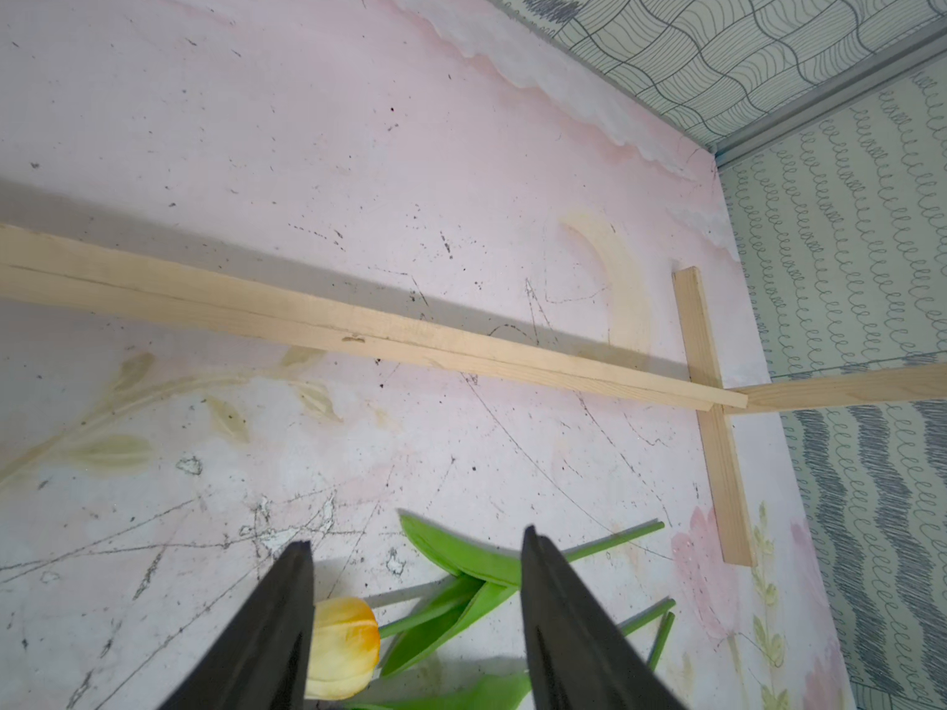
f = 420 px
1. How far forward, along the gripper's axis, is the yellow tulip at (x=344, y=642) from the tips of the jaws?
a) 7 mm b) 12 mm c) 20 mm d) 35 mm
d)
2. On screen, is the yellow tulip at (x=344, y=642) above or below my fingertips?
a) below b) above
a)
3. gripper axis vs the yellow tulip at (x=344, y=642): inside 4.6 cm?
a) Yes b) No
b)
